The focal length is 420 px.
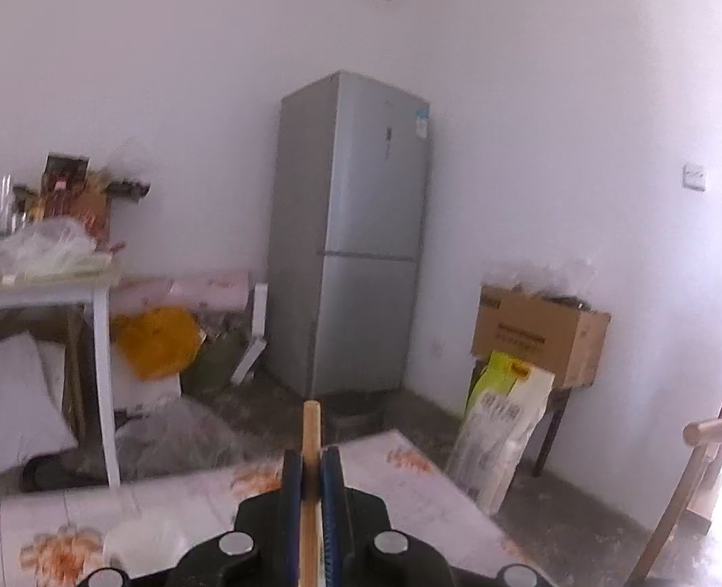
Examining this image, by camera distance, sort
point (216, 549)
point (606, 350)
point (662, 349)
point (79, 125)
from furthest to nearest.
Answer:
1. point (79, 125)
2. point (606, 350)
3. point (662, 349)
4. point (216, 549)

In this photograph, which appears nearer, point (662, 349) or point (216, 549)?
point (216, 549)

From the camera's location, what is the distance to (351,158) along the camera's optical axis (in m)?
1.846

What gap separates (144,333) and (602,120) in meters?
2.093

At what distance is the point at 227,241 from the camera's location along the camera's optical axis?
7.060 ft

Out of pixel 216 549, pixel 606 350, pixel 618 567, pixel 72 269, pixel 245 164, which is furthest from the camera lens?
pixel 245 164

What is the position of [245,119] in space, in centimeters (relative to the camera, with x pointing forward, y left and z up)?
(208.7, 59.1, 97.6)

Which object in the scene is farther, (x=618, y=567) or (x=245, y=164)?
(x=245, y=164)

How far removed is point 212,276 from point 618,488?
209.9 centimetres

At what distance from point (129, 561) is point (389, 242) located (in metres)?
1.834

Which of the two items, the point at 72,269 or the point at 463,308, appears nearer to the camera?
the point at 72,269

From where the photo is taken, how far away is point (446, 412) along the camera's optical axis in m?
2.056

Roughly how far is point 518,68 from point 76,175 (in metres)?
2.052

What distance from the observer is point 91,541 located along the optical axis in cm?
34.3

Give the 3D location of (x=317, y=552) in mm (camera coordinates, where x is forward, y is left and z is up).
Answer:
(101, 11, -73)

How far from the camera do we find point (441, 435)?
1.788 meters

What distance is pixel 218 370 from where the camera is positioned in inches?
76.18

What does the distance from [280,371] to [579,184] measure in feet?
5.671

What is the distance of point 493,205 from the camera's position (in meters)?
1.864

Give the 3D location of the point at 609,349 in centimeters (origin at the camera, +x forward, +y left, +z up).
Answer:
(140.4, -97.7, -17.0)

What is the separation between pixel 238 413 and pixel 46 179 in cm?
135.9

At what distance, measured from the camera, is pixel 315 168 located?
1.911 meters

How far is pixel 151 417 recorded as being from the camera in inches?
47.20
